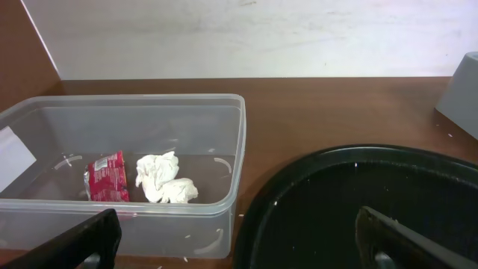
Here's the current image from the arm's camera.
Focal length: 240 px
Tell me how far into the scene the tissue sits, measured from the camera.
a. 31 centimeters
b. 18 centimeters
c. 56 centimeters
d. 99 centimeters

a

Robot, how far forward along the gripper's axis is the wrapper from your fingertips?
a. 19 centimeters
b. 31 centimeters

a

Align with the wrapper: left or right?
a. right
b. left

b

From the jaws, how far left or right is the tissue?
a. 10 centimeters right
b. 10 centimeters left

b

